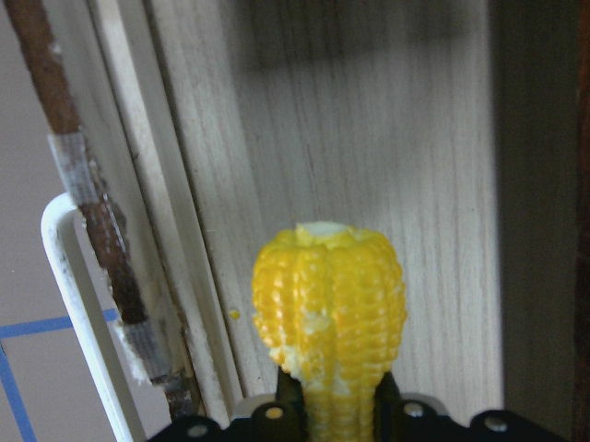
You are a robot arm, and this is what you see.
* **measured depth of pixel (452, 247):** 21.4 cm
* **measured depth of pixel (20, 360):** 33.3 cm
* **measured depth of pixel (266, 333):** 13.6 cm
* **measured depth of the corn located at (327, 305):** 12.5 cm
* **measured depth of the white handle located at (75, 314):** 17.4 cm
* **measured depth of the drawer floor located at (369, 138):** 19.5 cm
